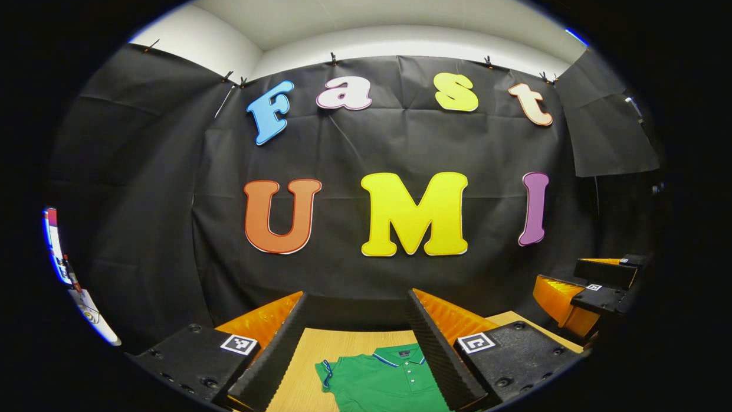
Prompt: How far is pixel column 430, row 74 from where the picture was taken?
[1] 54.6 cm
[2] 30.0 cm
Response: [1] 54.6 cm

Prompt: Compute the depth of the black cloth wall at pixel column 398, row 147 in camera coordinates.
[1] 151.6 cm
[2] 108.2 cm
[3] 77.3 cm
[4] 55.2 cm
Response: [4] 55.2 cm

Prompt: Estimate how far from the lens pixel column 389, row 239 is.
[1] 114.0 cm
[2] 53.4 cm
Response: [2] 53.4 cm

Prompt: If I'm looking through this camera, how far away is pixel column 216, row 272?
[1] 32.0 cm
[2] 12.1 cm
[3] 52.1 cm
[4] 19.6 cm
Response: [3] 52.1 cm

Prompt: For this image, is pixel column 298, row 186 less than 100 cm away from the camera?
[1] No
[2] Yes
Response: [2] Yes

Prompt: How far apart are pixel column 389, row 239 and the black cloth wall at pixel column 398, row 147 in real space, point to point?
[1] 21.1 cm
[2] 14.0 cm
[3] 31.7 cm
[4] 9.3 cm
Response: [3] 31.7 cm

Prompt: Looking at this photo, what's the depth of pixel column 380, row 224?
[1] 53.6 cm
[2] 99.8 cm
Response: [1] 53.6 cm

